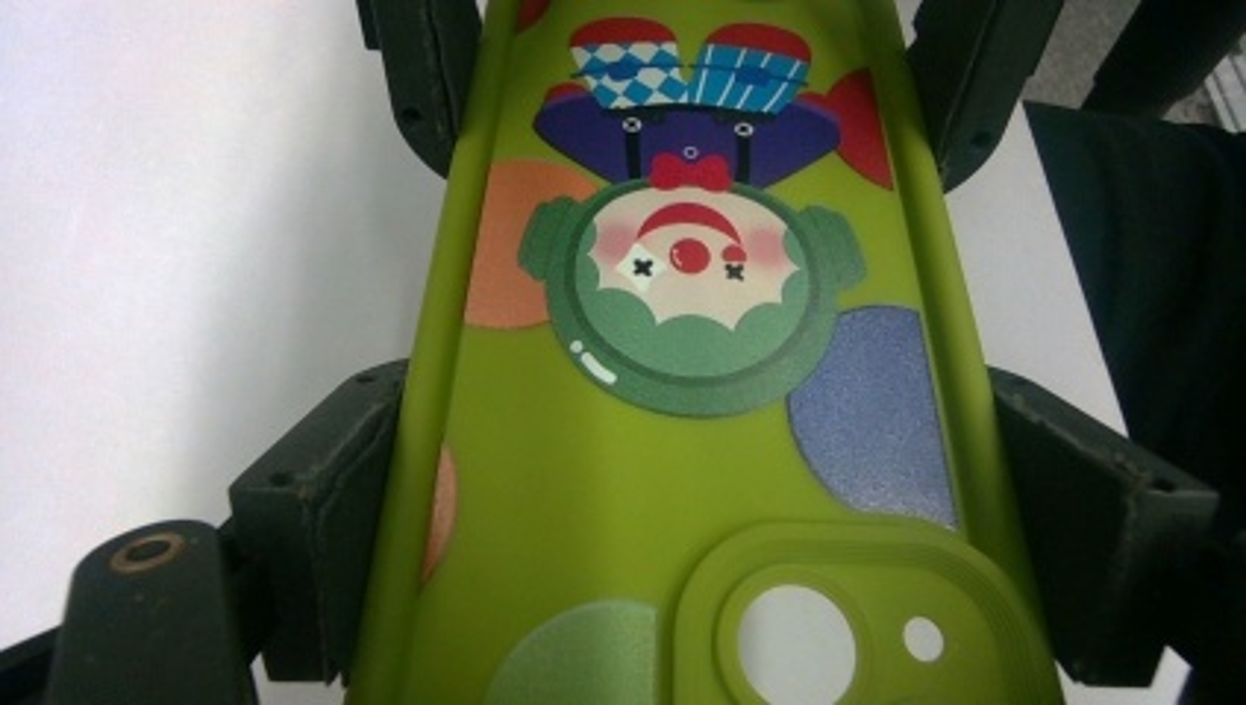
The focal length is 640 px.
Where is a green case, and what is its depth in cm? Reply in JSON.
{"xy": [697, 521], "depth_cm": 7.0}
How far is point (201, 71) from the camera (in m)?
0.20
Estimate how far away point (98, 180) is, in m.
0.18
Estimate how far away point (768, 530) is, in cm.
6.8
